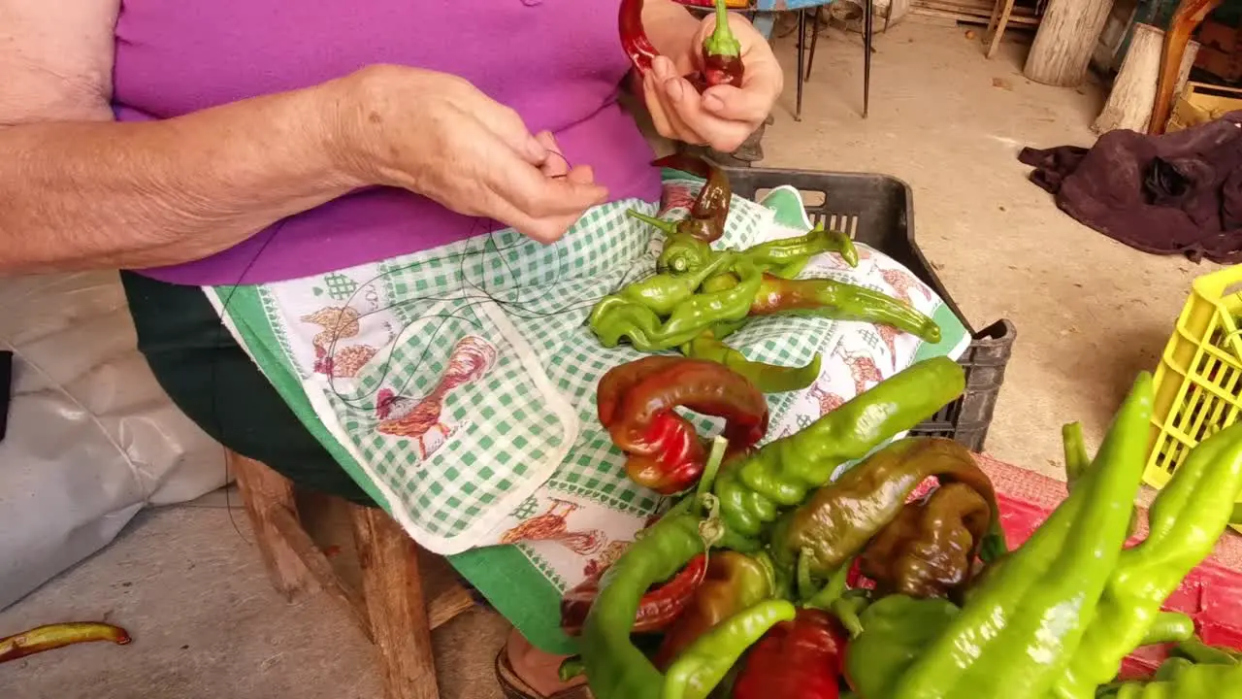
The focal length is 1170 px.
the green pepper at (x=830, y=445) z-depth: 66.8cm
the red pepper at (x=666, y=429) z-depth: 71.2cm
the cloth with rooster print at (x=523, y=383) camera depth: 83.2cm
